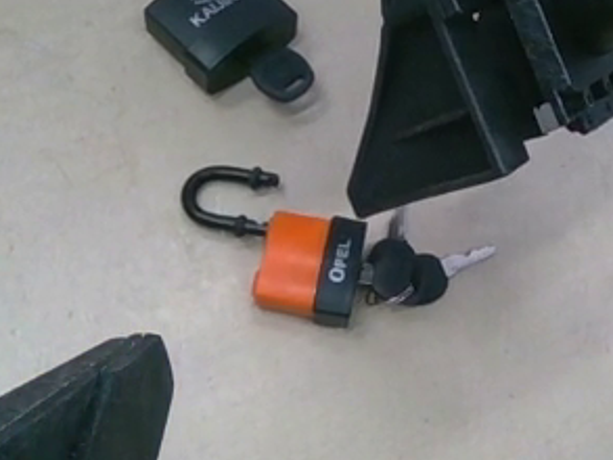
As for the spot at pixel (172, 120) and the spot at pixel (5, 444), the farther away is the spot at pixel (172, 120).
Of the two, the spot at pixel (473, 400) and the spot at pixel (1, 429), the farther is the spot at pixel (473, 400).
From where the picture was taken, the spot at pixel (519, 126) is about 0.285 m away.
Measured from the camera, the farther of the spot at pixel (36, 442) and the spot at pixel (126, 320) is the spot at pixel (126, 320).
The distance separating the spot at pixel (1, 429) and the spot at pixel (36, 442) is roughly 0.004 m.
